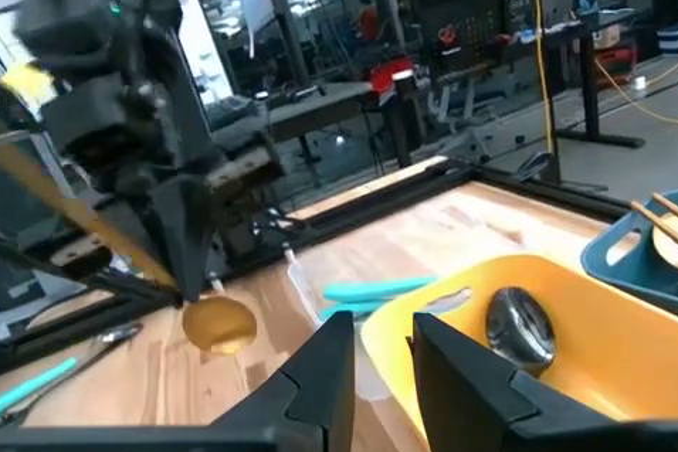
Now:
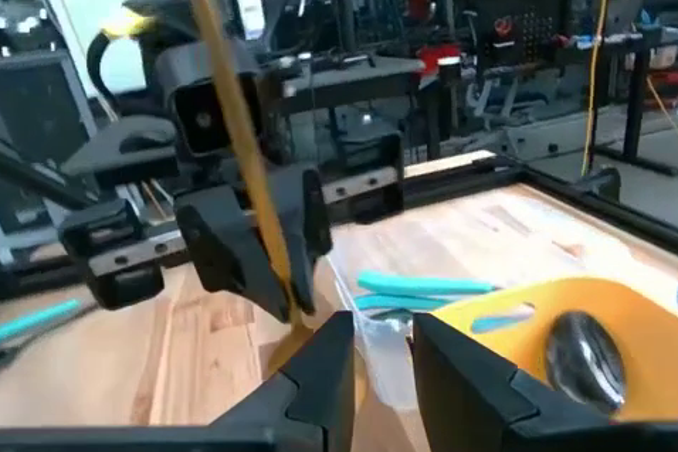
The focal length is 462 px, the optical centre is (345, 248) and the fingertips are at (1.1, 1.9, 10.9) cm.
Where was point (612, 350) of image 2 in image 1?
[539, 315]
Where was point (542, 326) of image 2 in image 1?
[481, 305]
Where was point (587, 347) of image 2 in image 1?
[517, 315]
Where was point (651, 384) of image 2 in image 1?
[576, 339]
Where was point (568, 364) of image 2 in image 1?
[502, 332]
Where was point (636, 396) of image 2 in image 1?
[563, 351]
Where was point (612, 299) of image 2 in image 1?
[534, 272]
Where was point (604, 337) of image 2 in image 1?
[534, 306]
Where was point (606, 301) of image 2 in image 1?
[530, 274]
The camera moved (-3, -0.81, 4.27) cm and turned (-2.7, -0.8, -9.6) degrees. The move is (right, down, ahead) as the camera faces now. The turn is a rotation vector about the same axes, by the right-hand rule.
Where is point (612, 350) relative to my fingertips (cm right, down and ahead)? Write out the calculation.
Same point in image 1: (539, 315)
Lens distortion: small
Without the rotation = (539, 315) rotated by (2.7, 0.8, 9.6) degrees = (533, 325)
Parallax in x = 533 - 612 = -79 px
Pixels from centre = 533 - 345 = 188 px
Depth = (focal length * move right - pixels from centre * move ahead) / parallax = (462 * (-3) - 188 * 4.27) / (-79) = (-1386 - 802.76) / (-79) = -2188.76 / (-79) = 27.7 cm
Right of the camera: about 16.2 cm
Down from the camera: about 6.2 cm
From the fingertips = (right, down, depth) - fingertips = (16.2, 6.2, 27.7) - (1.1, 1.9, 10.9) = (15.1, 4.3, 16.8) cm
Between the fingers? no
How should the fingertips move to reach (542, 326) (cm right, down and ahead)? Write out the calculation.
Same point in image 1: (481, 305)
Lens distortion: small
Without the rotation = (481, 305) rotated by (2.7, 0.8, 9.6) degrees = (478, 306)
Parallax in x = 478 - 542 = -64 px
Pixels from centre = 478 - 345 = 133 px
Depth = (focal length * move right - pixels from centre * move ahead) / parallax = (462 * (-3) - 133 * 4.27) / (-64) = (-1386 - 567.91) / (-64) = -1953.91 / (-64) = 30.5 cm
Right of the camera: about 13.2 cm
Down from the camera: about 5.2 cm
From the fingertips = (right, down, depth) - fingertips = (13.2, 5.2, 30.5) - (1.1, 1.9, 10.9) = (12.1, 3.3, 19.6) cm
Between the fingers? no
